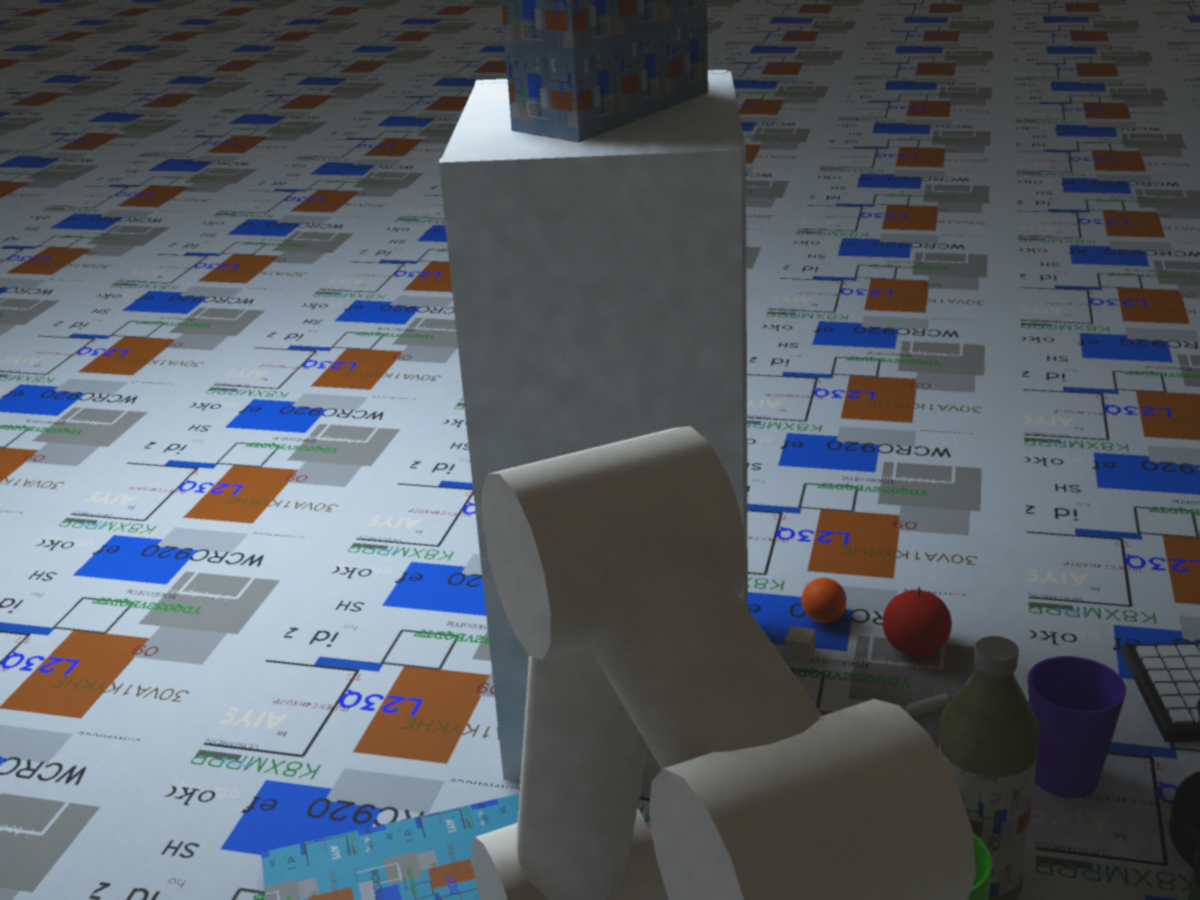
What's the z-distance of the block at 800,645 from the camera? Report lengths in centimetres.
about 137.8 centimeters
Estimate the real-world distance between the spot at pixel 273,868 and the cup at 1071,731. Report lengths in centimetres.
about 64.6 centimeters
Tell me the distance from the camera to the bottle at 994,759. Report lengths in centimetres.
about 103.0 centimeters
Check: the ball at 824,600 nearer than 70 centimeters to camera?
no
